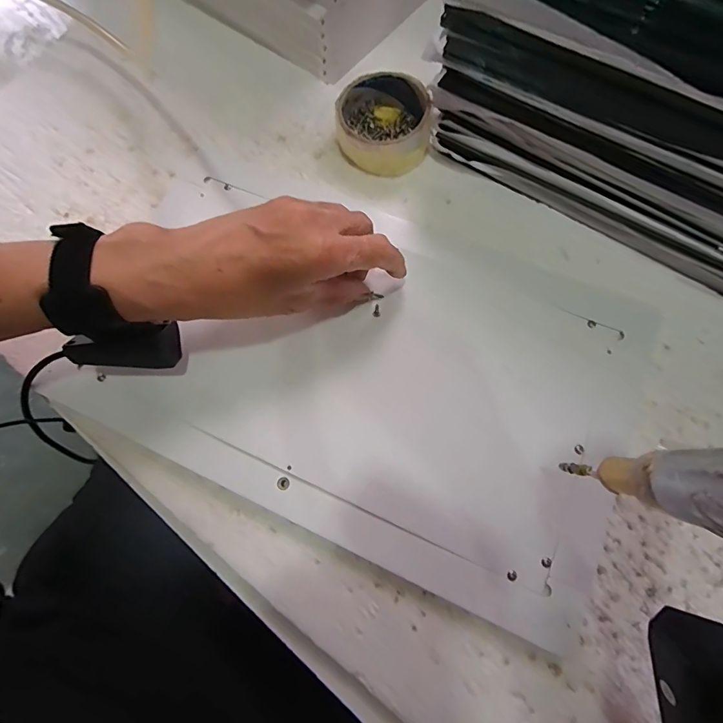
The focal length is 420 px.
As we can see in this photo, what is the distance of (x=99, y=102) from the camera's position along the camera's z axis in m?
0.424

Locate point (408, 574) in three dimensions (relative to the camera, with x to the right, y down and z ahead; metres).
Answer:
(0.032, 0.146, 0.288)

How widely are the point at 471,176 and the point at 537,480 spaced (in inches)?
10.83

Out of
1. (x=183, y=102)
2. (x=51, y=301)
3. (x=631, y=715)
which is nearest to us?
(x=51, y=301)

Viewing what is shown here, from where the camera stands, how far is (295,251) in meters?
0.254

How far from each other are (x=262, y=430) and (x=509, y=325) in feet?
0.675

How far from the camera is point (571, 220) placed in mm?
374

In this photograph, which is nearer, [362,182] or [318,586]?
[318,586]

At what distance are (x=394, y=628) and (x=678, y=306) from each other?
12.64 inches

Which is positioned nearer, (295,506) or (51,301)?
(51,301)

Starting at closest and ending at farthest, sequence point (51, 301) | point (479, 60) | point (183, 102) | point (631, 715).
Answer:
point (51, 301), point (631, 715), point (479, 60), point (183, 102)

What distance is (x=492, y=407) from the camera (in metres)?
0.308

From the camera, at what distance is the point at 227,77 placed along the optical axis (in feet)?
1.439

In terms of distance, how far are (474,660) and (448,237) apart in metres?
0.319

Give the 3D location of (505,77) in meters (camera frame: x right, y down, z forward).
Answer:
(0.106, -0.210, 0.310)

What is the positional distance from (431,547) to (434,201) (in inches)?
11.45

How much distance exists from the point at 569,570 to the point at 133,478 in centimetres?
31.7

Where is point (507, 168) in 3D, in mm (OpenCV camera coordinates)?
(129, -172, 372)

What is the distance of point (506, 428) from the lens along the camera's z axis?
0.996 ft

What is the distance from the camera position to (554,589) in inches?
10.68

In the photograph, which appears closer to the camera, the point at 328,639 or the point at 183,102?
the point at 328,639

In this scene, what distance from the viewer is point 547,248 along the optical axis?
0.365m

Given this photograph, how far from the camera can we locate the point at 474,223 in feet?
1.233
